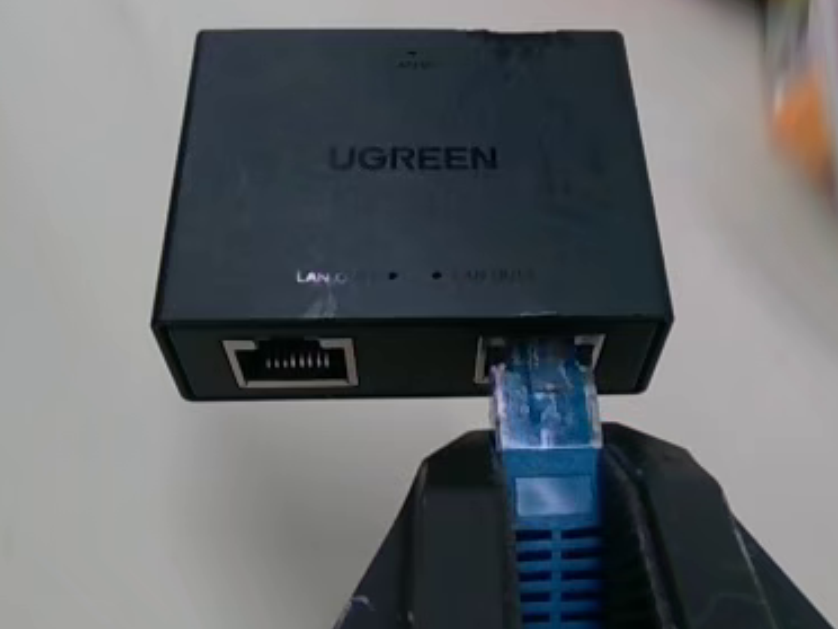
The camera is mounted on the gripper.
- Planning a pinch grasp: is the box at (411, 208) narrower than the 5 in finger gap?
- yes
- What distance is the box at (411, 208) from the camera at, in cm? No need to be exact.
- The depth is 10 cm.
